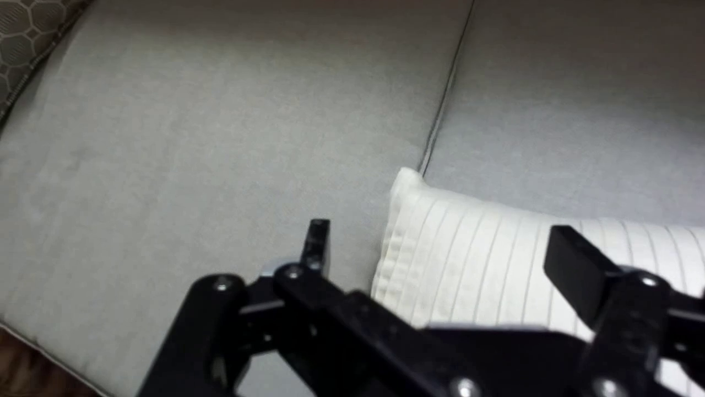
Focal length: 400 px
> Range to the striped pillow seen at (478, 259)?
26.7 cm
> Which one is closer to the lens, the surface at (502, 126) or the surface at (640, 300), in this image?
the surface at (640, 300)
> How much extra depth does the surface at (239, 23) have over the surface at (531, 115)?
12.7 cm
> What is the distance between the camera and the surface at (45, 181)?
58.9 cm
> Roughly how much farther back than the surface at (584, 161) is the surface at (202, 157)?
13.3 cm
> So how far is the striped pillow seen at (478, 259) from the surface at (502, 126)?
19.5 cm
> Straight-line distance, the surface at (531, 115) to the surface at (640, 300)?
34.0 cm
